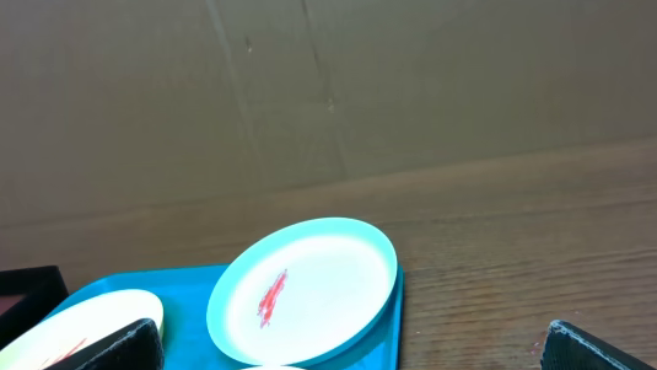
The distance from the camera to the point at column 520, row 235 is 40 cm.
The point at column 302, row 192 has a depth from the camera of 65 cm.
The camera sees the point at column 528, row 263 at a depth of 36 cm.
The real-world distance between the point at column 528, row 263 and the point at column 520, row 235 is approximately 5 cm.
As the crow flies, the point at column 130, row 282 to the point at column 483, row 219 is 44 cm.
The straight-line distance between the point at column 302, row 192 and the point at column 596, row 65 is 45 cm.
